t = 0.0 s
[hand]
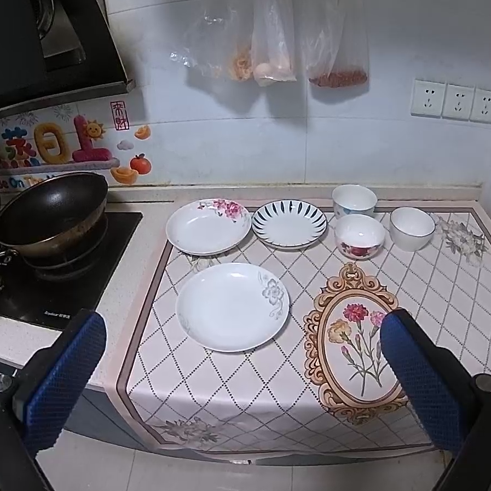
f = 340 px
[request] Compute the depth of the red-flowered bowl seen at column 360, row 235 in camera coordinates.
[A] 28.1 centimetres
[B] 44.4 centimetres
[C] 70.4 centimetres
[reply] [C]
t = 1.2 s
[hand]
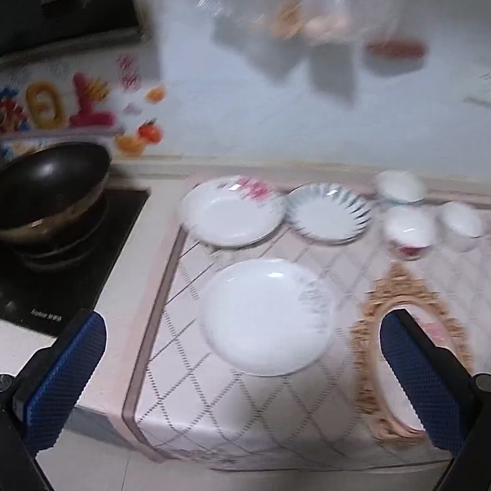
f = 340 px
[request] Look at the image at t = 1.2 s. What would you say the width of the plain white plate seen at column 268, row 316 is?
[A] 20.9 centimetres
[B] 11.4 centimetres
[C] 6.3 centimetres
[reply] [A]
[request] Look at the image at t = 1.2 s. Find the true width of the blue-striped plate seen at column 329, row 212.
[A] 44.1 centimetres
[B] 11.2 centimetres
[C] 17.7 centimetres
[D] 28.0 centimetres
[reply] [C]
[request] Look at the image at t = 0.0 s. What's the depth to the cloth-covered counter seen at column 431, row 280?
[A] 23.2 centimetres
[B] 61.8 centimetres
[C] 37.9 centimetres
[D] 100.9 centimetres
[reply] [B]
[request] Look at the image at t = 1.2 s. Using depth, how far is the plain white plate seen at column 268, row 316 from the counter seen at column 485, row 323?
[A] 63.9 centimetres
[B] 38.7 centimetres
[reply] [B]
